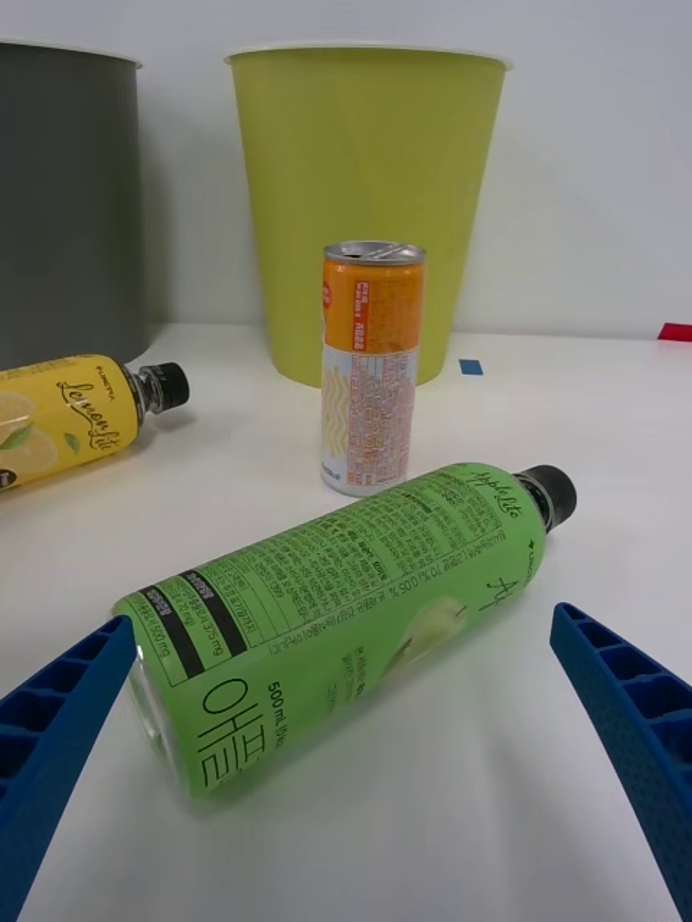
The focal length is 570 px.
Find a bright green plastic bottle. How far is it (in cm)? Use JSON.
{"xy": [348, 614], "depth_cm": 17.7}
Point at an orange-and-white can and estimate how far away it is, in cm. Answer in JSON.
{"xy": [371, 368], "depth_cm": 28.5}
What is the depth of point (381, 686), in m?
0.218
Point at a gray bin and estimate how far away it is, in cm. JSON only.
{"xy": [65, 202], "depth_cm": 40.5}
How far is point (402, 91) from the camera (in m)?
0.337
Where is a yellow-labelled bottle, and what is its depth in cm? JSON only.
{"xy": [71, 417], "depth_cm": 31.7}
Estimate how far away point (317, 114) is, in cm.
34.8
